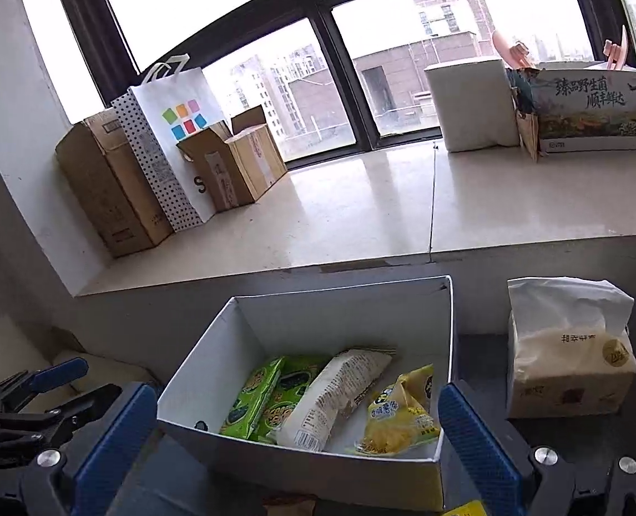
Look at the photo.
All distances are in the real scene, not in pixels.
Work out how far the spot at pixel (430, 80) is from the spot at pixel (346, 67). 28.2 cm.
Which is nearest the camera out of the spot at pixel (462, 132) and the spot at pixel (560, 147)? The spot at pixel (560, 147).
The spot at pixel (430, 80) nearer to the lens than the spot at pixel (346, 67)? Yep.
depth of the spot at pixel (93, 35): 82.6 cm.
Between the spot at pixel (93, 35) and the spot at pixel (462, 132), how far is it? 122.2 cm.
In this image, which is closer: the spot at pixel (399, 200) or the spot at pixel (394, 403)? The spot at pixel (394, 403).
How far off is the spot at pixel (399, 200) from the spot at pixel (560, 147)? 33.9 cm.
